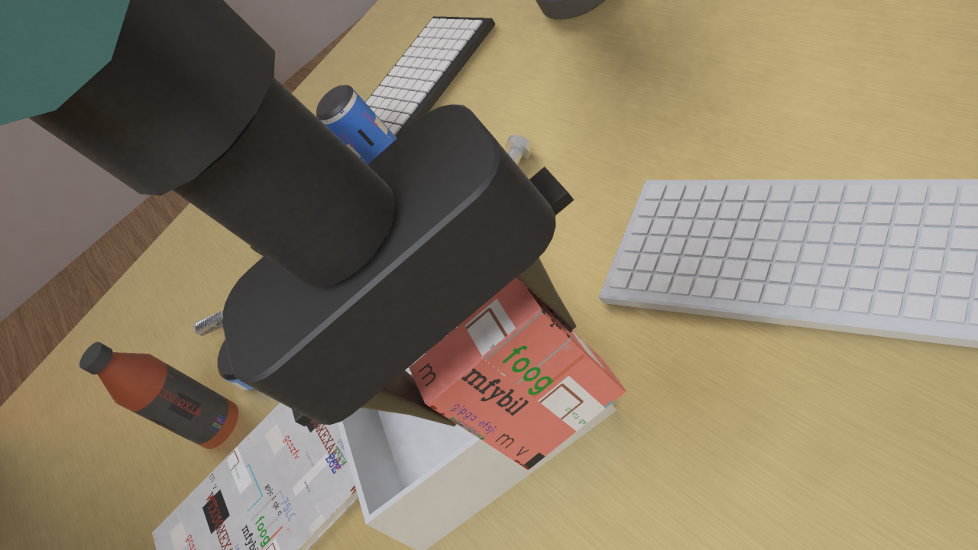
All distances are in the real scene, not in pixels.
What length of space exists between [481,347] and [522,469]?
328 millimetres

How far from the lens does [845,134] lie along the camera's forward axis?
63.1cm

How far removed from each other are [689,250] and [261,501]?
1.551 ft

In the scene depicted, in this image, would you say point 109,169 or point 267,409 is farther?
point 267,409

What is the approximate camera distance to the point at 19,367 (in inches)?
126.75

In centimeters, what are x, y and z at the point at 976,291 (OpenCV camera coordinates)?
(31.8, 1.1, 48.9)

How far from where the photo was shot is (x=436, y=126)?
25.7 cm

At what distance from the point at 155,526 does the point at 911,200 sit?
2.602 ft

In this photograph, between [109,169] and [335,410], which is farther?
[335,410]

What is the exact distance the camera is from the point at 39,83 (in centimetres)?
15.2

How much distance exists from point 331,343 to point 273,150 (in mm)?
67

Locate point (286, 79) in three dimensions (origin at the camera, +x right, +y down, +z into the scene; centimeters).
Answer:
(-92.7, -89.5, 342.8)

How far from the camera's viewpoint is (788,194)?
1.990 feet

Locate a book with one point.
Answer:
(267,491)

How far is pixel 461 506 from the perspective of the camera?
60.0 cm

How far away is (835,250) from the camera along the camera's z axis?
557 mm

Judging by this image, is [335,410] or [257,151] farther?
[335,410]

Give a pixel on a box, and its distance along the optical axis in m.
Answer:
(516, 376), 0.311 m

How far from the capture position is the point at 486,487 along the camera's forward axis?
597mm
